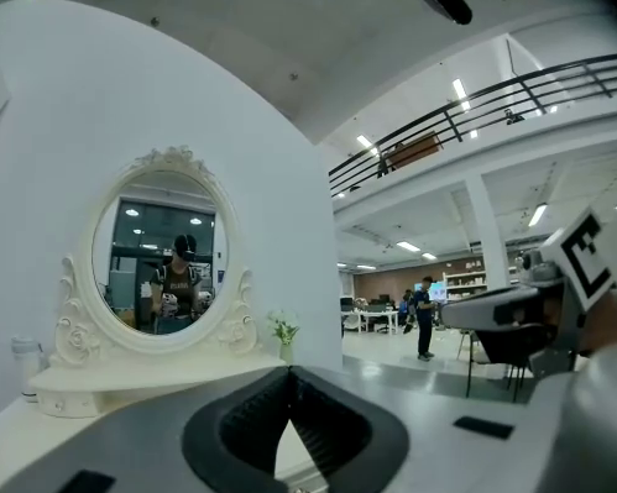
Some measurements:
How far is the surface at [271, 156] located from the surface at [130, 330]? (Unit: centimeters) about 95 centimetres
Judge whether the surface at [271, 156] lies more than 40 centimetres away from the camera. yes
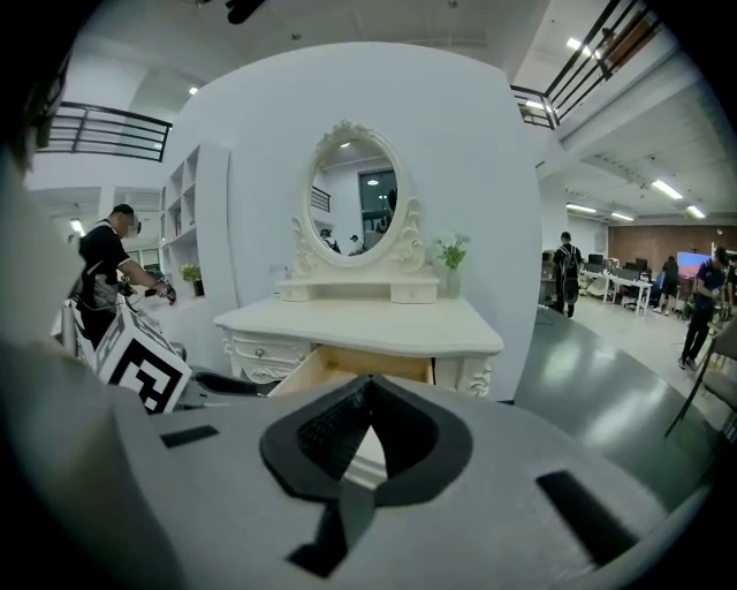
How far is the surface at [335, 418] located from the surface at [381, 340]? (Unit: centimeters) about 32 centimetres
Judge whether the surface at [500, 240] lies more than 30 centimetres away from the camera. yes
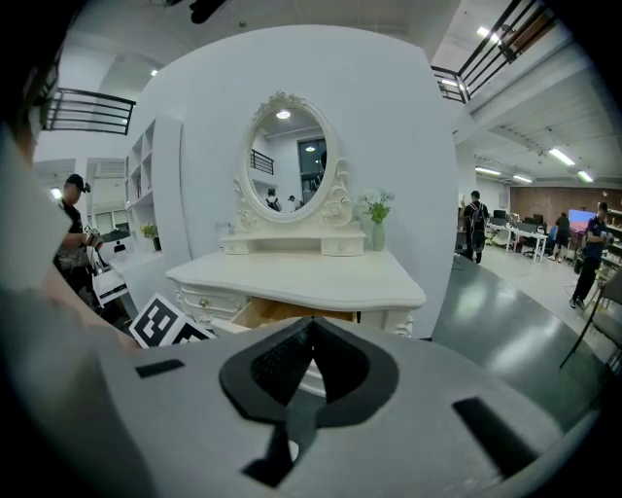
How far is the surface at [367, 164] located from the surface at [426, 194]? (Unit: centimeters) about 31 centimetres
Judge whether the surface at [260, 153] lies more than 100 centimetres away from the camera. no
